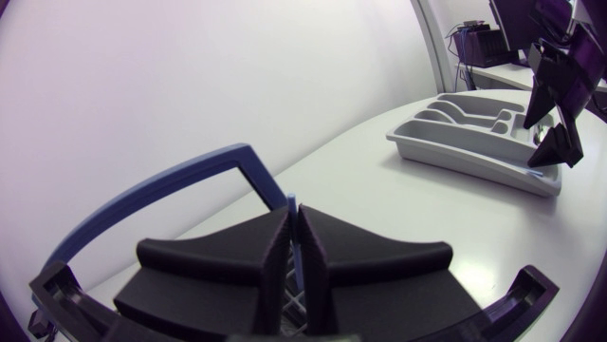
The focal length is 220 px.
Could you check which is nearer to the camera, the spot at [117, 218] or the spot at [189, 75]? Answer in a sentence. The spot at [117, 218] is the nearer one.
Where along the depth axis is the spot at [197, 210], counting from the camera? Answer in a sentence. I'd estimate 0.501 m.
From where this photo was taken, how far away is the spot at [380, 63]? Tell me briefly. Somewhere near 0.761 m.
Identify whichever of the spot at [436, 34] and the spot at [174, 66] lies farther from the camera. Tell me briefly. The spot at [436, 34].
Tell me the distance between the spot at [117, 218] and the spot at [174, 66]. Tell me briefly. Around 0.477 m, point to point.
